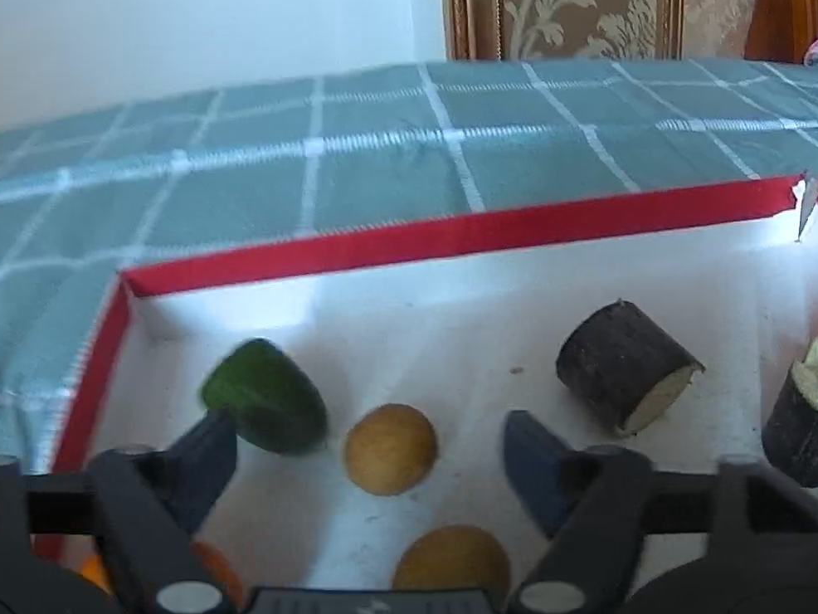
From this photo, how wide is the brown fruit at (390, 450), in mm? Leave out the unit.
27

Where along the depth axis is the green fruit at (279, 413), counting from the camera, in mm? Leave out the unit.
175

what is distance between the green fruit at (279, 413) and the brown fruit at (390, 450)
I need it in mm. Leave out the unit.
35

